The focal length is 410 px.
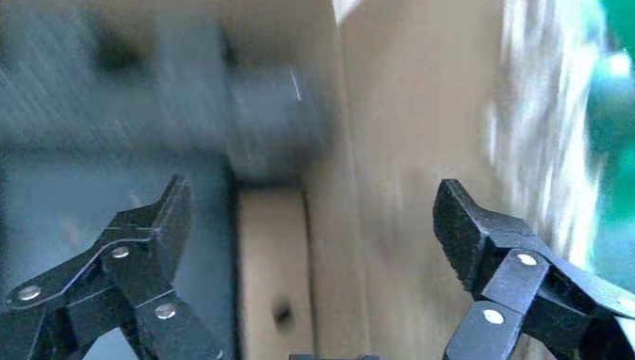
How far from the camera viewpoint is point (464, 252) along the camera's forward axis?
129mm

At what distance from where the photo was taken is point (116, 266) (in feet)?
0.31

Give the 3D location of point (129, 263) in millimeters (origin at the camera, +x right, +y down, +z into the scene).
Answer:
(-45, 20, 97)

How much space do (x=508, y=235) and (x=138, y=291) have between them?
0.10 m

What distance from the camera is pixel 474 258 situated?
12.3 centimetres

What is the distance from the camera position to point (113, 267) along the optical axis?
9.5cm

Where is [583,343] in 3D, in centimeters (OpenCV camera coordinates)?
(6.2, 3.8, 10.1)

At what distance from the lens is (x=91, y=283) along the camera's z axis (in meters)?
0.10

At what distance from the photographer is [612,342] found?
91 millimetres

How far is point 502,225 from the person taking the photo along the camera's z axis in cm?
12.4

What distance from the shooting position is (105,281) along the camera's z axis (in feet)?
0.32

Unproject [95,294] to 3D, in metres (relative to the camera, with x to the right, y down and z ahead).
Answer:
(-0.052, 0.027, 0.093)

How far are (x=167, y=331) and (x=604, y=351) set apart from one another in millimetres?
92

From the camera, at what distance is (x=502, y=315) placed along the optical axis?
0.09 metres
